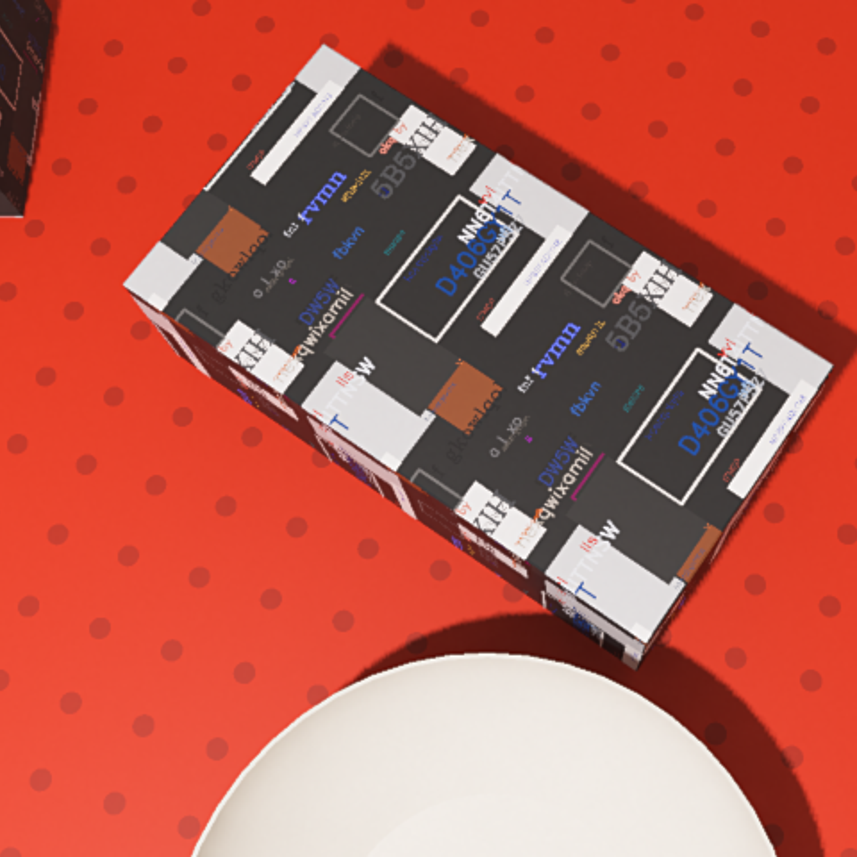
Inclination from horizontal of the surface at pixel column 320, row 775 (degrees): 51°
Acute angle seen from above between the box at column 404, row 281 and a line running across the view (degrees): 36°
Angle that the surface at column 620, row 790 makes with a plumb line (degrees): 48°
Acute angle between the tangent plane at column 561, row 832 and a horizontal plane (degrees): 0°
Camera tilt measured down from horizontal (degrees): 73°
